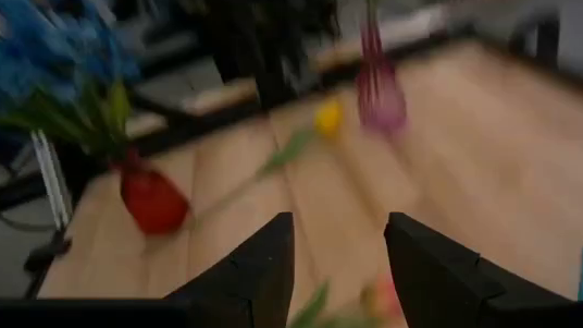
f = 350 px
What's the depth to the red vase seen at 152,199?
A. 43.2cm B. 22.4cm
A. 43.2cm
When you look at this picture and think about how far things are from the camera, which would you say is nearer, the spot at pixel 582,3 or the spot at pixel 437,85?
A. the spot at pixel 437,85 B. the spot at pixel 582,3
A. the spot at pixel 437,85
If I'm looking through this camera, how far away is the spot at pixel 505,202?
A. 71.2cm B. 33.8cm
B. 33.8cm
Estimate the real-world distance between the spot at pixel 493,46 and the red vase seen at 152,199.
A. 56.6cm B. 117.9cm
A. 56.6cm
What distance is the spot at pixel 94,283 from the camera at?
A. 42.5cm B. 20.2cm
A. 42.5cm
Looking at this photo, is the spot at pixel 79,28 or the spot at pixel 503,208 farther from where the picture was taken?
A. the spot at pixel 503,208 B. the spot at pixel 79,28
A. the spot at pixel 503,208
